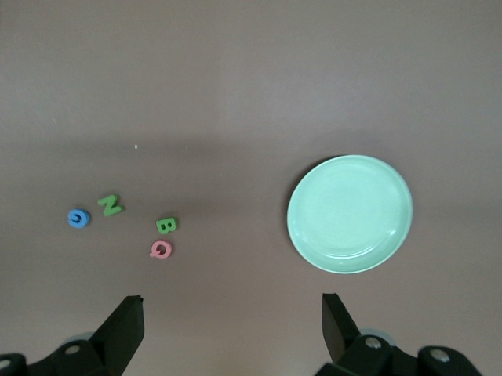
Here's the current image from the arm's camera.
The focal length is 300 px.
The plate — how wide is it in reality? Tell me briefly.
The plate: about 0.199 metres.
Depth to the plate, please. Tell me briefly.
It's about 0.498 metres away.
